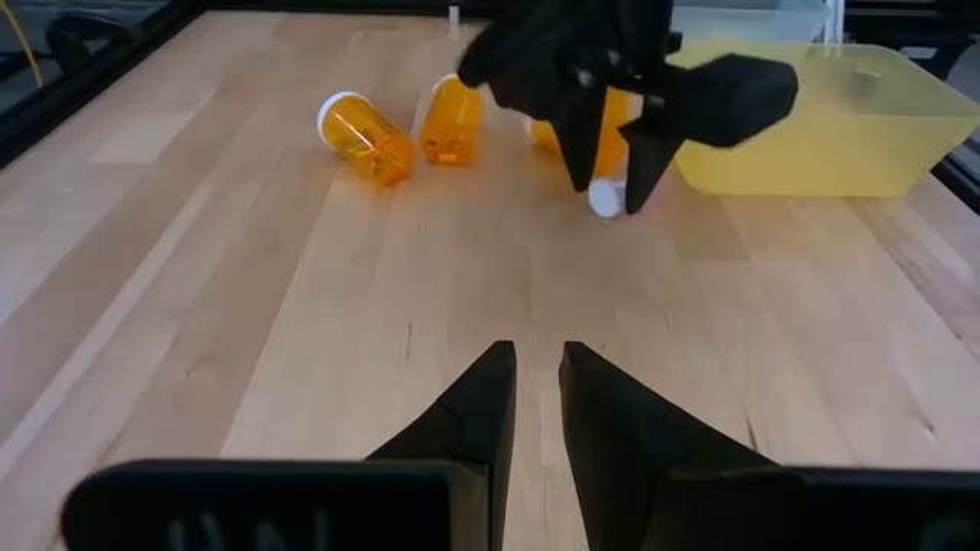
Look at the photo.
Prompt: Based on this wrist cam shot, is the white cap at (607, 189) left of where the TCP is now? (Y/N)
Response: N

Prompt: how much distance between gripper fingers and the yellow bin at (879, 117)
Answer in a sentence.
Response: Distance from the claw tips to the yellow bin at (879, 117) is estimated at 33.8 centimetres.

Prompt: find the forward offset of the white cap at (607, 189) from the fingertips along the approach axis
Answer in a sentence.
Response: In the pointing direction, the distance still to close between the jaws and the white cap at (607, 189) is 24.0 centimetres.

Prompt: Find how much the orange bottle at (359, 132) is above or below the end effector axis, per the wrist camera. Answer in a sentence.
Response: Viewed through the wrist-mounted camera, the orange bottle at (359, 132) is displaced vertically from the gripper's boresight by 3.5 centimetres up.

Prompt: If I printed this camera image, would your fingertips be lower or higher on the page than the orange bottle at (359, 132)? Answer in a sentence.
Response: In the camera image, the fingertips appear lower than the orange bottle at (359, 132).

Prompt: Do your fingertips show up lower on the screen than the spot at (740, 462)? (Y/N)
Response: N.

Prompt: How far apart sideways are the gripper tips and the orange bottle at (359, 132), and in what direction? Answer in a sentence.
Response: The TCP must translate sideways to align with the orange bottle at (359, 132), by 10.7 centimetres to the left.

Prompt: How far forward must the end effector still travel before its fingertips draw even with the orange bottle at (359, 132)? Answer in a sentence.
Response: Projected onto the approach axis, the distance from the fingertips to the orange bottle at (359, 132) comes to 26.8 centimetres.

